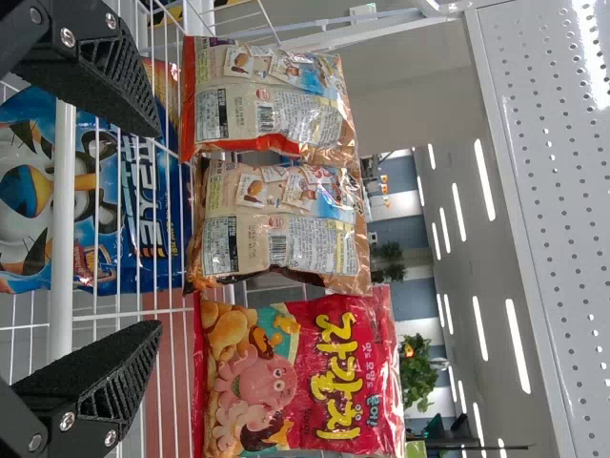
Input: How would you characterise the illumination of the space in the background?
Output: Brightly lit by linear ceiling lights
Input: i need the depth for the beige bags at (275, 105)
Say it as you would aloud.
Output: Sixteen inches.
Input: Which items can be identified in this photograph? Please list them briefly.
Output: Snack bags, wire rack, gripper fingers, perforated panel, plants, ceiling lights
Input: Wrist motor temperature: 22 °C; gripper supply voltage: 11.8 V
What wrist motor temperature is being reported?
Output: The reported wrist motor temperature is 22 °C.
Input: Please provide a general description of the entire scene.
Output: The image, which appears rotated sideways, shows several packaged snacks on a white wire rack, with two black gripper fingers extending in from one edge. A white perforated panel stands on the opposite side. Behind the rack is an indoor space with rows of bright ceiling lights and some green plants.
